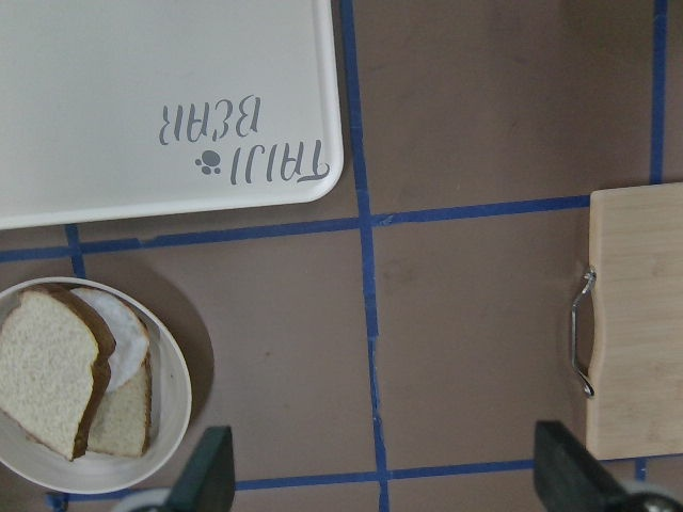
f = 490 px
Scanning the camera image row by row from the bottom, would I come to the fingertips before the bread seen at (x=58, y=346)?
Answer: yes
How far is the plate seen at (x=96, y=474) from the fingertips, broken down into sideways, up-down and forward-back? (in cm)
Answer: 24.1cm to the left, 16.9cm down and 28.0cm forward
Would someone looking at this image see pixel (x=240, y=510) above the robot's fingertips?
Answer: no
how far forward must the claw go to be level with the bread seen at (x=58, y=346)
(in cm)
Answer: about 23.3cm
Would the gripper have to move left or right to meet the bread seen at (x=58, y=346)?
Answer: left
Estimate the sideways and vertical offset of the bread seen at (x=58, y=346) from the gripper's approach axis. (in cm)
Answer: 24.2cm to the left and 3.5cm down
